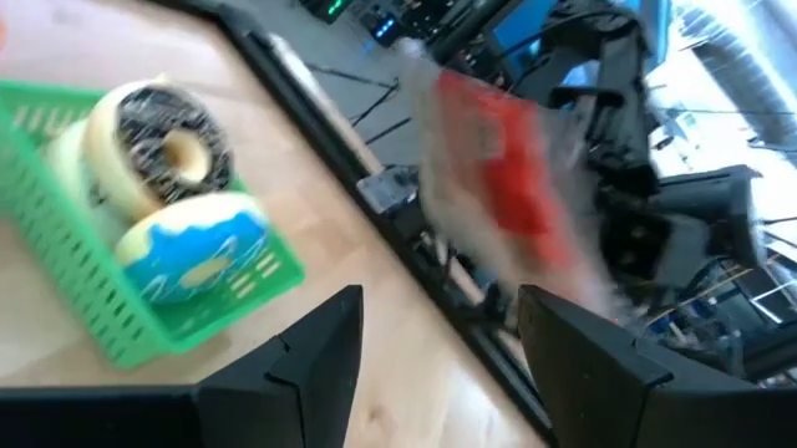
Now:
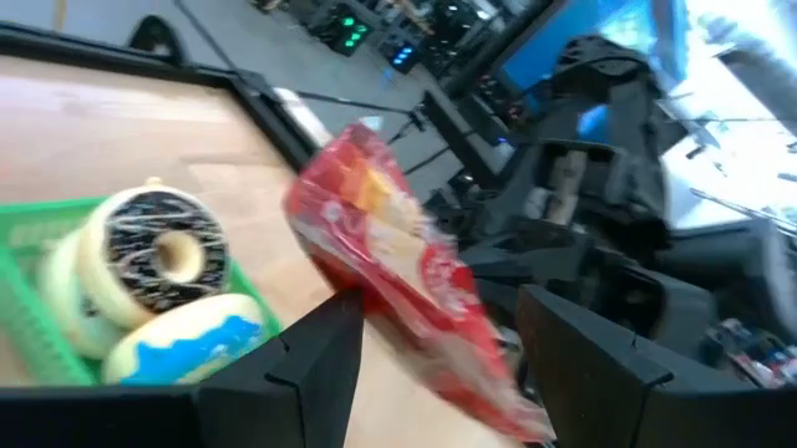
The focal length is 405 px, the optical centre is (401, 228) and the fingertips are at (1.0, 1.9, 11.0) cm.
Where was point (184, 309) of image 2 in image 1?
[196, 201]
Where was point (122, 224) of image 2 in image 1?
[130, 114]
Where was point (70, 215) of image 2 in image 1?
[74, 105]
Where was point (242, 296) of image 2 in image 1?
[250, 198]
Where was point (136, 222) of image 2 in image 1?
[144, 114]
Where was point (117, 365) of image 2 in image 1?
[129, 247]
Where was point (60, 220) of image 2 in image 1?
[64, 109]
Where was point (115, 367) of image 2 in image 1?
[127, 250]
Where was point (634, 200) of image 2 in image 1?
[627, 150]
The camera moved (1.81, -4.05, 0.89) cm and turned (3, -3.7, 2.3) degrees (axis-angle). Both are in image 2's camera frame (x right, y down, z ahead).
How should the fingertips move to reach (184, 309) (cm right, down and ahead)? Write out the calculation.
In image 1: (196, 201)
Lens distortion: small
Corrected for the turn = (196, 201) rotated by (-3, 3.7, -2.3) degrees = (228, 230)
Shift in y = 230 − 309 = -79 px
Pixels from centre = 230 − 228 = 2 px
Depth = (focal length × move down − pixels from centre × move ahead) / shift = (405 × (-4.05) − 2 × 0.89) / (-79) = (-1640.25 − 1.78) / (-79) = -1642.03 / (-79) = 20.8 cm
Right of the camera = (x − centre x) × depth / focal length = (184 − 401) × 20.8 / 405 = -11.1 cm
Down from the camera = (y − centre y) × depth / focal length = (309 − 228) × 20.8 / 405 = 4.2 cm
Offset = (right, down, depth) − fingertips = (-11.1, 4.2, 20.8) − (1.0, 1.9, 11.0) = (-12.1, 2.3, 9.8) cm
Between the fingers? no
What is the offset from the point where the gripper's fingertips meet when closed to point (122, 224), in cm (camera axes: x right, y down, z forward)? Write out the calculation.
In image 1: (130, 114)
Lens distortion: small
Corrected for the turn = (130, 114) rotated by (-3, 3.7, -2.3) degrees = (166, 150)
Shift in y = 150 − 224 = -74 px
Pixels from centre = 150 − 228 = -78 px
Depth = (focal length × move down − pixels from centre × move ahead) / shift = (405 × (-4.05) − (-78) × 0.89) / (-74) = (-1640.25 − (-69.42)) / (-74) = -1570.83 / (-74) = 21.2 cm
Right of the camera ≈ -14.8 cm
Down from the camera ≈ -0.2 cm
Offset = (right, down, depth) − fingertips = (-14.8, -0.2, 21.2) − (1.0, 1.9, 11.0) = (-15.8, -2.1, 10.2) cm
Between the fingers? no
